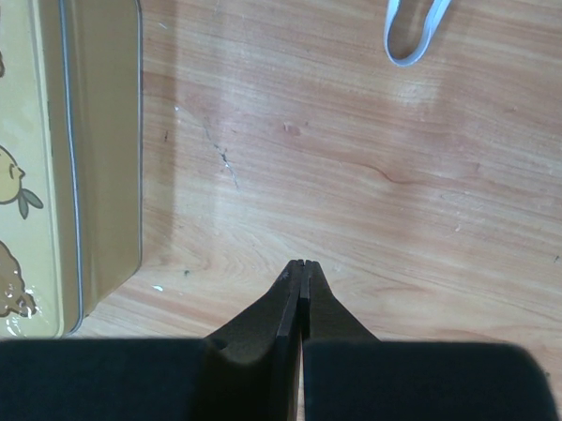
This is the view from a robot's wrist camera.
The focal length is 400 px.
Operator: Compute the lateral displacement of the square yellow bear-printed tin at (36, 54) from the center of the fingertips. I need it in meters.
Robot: Left: 0.102 m
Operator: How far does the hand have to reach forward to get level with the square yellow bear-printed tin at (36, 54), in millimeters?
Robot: 63 mm
